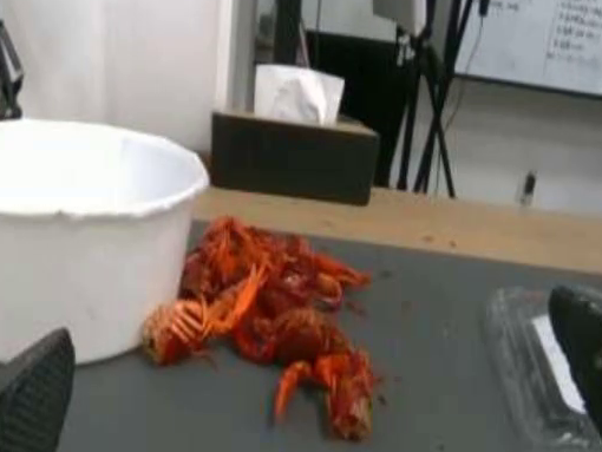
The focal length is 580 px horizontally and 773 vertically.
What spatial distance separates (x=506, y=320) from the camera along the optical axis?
528mm

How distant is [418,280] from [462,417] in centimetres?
21.6

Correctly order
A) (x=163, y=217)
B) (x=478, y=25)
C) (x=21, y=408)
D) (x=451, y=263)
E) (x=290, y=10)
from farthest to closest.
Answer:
1. (x=478, y=25)
2. (x=290, y=10)
3. (x=451, y=263)
4. (x=163, y=217)
5. (x=21, y=408)

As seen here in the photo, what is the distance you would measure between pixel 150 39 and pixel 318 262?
0.438m

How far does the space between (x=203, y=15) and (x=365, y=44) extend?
1.968m

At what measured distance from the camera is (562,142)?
3.172 meters

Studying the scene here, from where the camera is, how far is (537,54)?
2737 mm

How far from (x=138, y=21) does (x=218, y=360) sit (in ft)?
1.764

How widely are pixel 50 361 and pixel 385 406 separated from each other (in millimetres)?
319

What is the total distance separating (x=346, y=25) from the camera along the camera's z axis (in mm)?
2816

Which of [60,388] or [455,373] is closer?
[60,388]

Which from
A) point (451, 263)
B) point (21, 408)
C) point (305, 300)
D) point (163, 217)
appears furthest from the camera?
point (451, 263)

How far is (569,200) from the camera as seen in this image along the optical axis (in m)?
3.245

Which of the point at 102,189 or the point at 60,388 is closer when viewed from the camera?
the point at 60,388

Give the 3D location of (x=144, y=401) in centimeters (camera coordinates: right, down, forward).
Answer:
(-10.2, 8.5, 35.6)

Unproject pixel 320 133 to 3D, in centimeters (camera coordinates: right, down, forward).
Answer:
(2.2, -9.3, 78.9)

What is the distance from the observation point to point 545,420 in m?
0.396

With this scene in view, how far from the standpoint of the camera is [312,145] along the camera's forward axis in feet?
2.599

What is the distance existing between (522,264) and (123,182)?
461mm

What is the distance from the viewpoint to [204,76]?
0.842 m

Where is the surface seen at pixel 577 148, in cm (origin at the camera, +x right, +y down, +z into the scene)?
(146.2, -30.6, 318.6)

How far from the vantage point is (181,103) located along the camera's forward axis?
0.849 metres

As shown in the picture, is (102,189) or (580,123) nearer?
(102,189)
